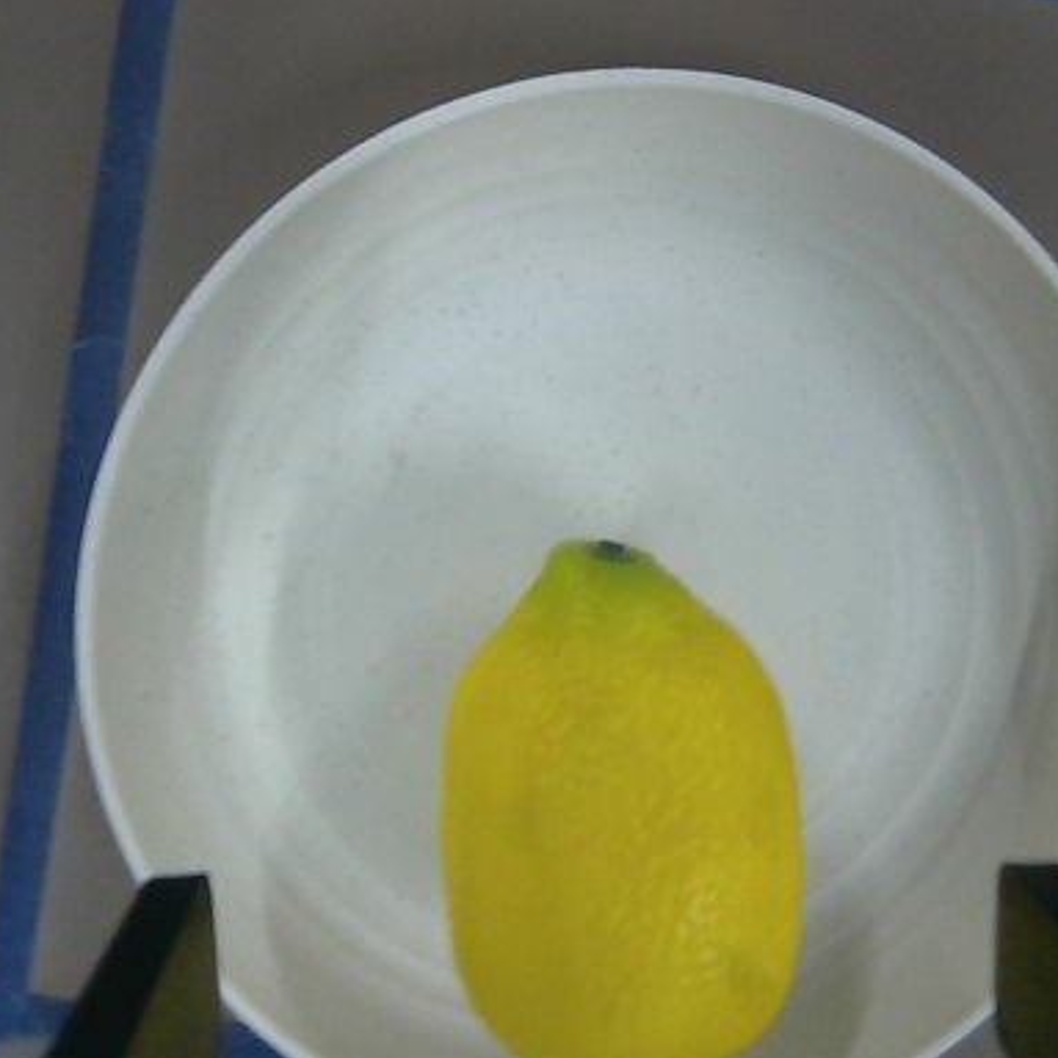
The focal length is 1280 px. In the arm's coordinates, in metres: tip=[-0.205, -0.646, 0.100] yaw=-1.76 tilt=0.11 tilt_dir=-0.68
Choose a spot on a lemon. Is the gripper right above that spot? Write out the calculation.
Lemon: at (622, 852)
Going straight down, the gripper lands at: (570, 815)
Offset right in the picture ≈ 0.007 m
Offset up in the picture ≈ -0.005 m
Picture right, in the arm's axes = (cos(yaw), sin(yaw)) = (cos(-1.76), sin(-1.76)) = (-0.188, -0.982)
Picture up, in the arm's axes = (-sin(yaw), cos(yaw)) = (0.982, -0.188)
Move = offset right × picture right + offset up × picture up = 0.007 × (-0.188, -0.982) + (-0.005) × (0.982, -0.188) = (-0.006, -0.006) m
Goal = tip + move = (-0.205, -0.646) + (-0.006, -0.006) = (-0.211, -0.652) m
Distance to move = √((-0.006)² + (-0.006)²) = 0.008 m
Lined up (within 0.02 m)? 0.008 < 0.02, so yes
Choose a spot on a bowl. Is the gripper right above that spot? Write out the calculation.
Bowl: at (697, 319)
Going straight down, the gripper lands at: (570, 815)
Offset right in the picture ≈ 0.032 m
Offset up in the picture ≈ 0.079 m
Picture right, in the arm's axes = (cos(yaw), sin(yaw)) = (cos(-1.76), sin(-1.76)) = (-0.188, -0.982)
Picture up, in the arm's axes = (-sin(yaw), cos(yaw)) = (0.982, -0.188)
Move = offset right × picture right + offset up × picture up = 0.032 × (-0.188, -0.982) + 0.079 × (0.982, -0.188) = (0.072, -0.046) m
Goal = tip + move = (-0.205, -0.646) + (0.072, -0.046) = (-0.133, -0.692) m
Distance to move = √(0.072² + (-0.046)²) = 0.085 m
Lined up (within 0.02 m)? 0.085 ≥ 0.02, so no
